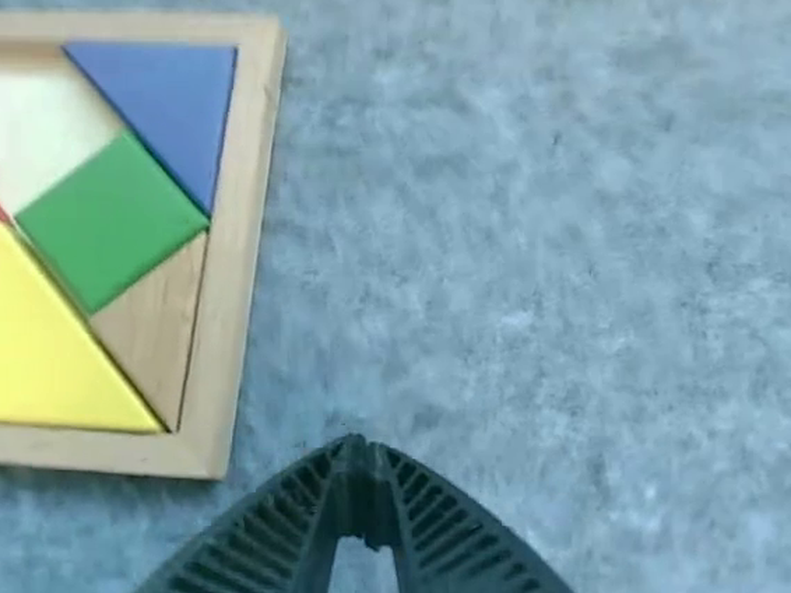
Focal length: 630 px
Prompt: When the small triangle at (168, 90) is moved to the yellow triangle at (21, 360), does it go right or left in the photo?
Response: left

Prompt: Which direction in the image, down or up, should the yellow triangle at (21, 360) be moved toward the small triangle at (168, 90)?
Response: up

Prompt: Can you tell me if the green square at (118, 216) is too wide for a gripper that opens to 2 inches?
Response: no

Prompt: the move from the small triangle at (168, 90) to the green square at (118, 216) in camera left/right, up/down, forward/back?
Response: 0.3 inches left / 1.3 inches down / 0.4 inches back

